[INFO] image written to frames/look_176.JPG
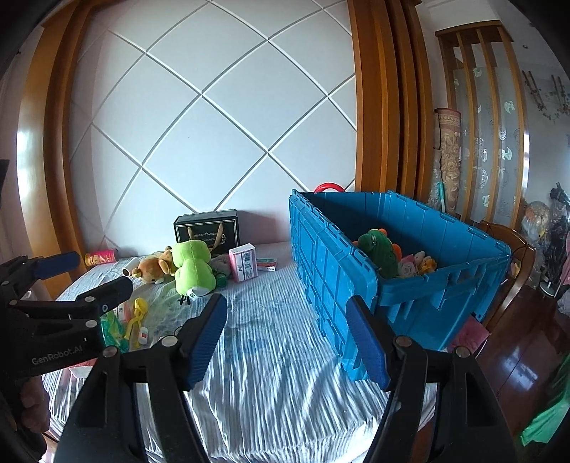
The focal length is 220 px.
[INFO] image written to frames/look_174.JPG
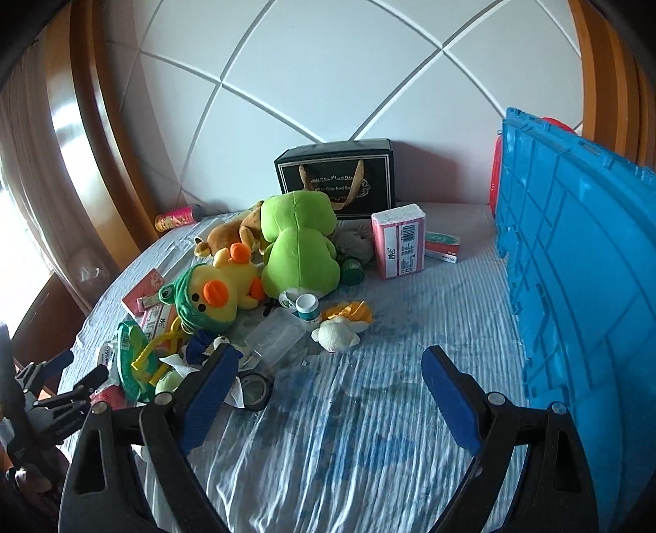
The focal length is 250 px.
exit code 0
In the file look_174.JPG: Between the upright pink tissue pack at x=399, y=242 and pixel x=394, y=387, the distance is 22.8 centimetres.
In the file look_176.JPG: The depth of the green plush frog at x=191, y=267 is 65.7 centimetres.
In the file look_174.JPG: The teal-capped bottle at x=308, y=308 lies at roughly 36.4 centimetres from the camera.
